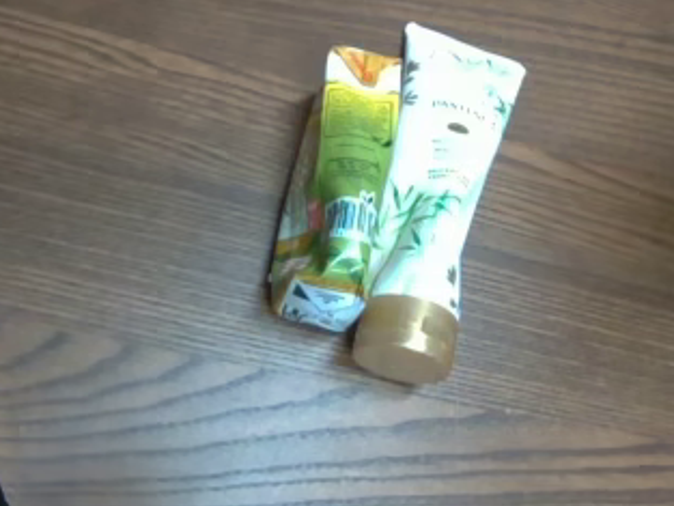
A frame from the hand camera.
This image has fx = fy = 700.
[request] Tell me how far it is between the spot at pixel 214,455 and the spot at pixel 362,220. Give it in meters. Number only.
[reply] 0.129
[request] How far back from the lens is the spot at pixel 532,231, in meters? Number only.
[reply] 0.404
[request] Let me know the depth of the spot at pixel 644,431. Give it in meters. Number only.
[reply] 0.380
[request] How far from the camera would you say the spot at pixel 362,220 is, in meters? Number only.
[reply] 0.310
